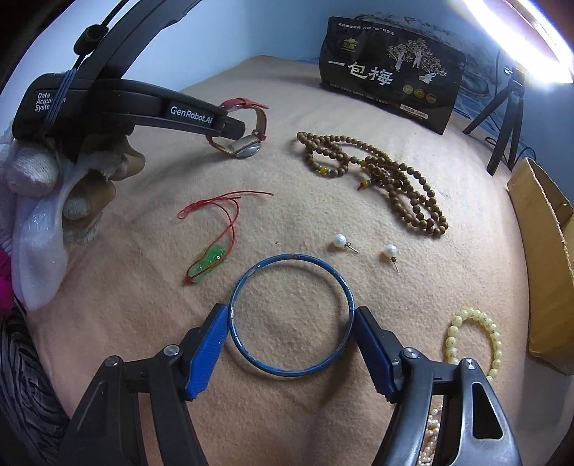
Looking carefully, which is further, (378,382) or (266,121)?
(266,121)

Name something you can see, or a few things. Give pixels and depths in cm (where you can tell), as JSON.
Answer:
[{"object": "green pendant", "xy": [210, 262], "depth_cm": 14.0}, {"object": "pearl strand", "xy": [432, 434]}, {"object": "blue bangle", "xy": [291, 315]}, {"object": "yellow bead bracelet", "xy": [474, 341]}]

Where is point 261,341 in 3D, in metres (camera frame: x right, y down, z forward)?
(-0.015, 0.051, 0.114)

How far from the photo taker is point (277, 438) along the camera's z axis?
84 millimetres

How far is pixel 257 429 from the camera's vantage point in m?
0.088

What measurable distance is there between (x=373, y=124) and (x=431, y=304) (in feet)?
0.772

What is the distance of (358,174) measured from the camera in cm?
18.4

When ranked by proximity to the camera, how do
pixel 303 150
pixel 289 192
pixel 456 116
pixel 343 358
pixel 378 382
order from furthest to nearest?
1. pixel 456 116
2. pixel 303 150
3. pixel 289 192
4. pixel 343 358
5. pixel 378 382

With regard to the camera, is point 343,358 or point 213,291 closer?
point 343,358

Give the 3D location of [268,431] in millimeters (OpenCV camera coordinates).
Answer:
(-11, 96, 87)

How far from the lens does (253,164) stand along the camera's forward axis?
0.191 metres

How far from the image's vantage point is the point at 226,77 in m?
0.375

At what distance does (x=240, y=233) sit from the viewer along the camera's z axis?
0.496 ft

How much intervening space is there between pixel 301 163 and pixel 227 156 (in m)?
0.074

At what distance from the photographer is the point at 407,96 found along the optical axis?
0.245 metres

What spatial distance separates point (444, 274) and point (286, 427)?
0.469ft

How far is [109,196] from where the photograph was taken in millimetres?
111

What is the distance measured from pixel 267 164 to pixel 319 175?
49 mm
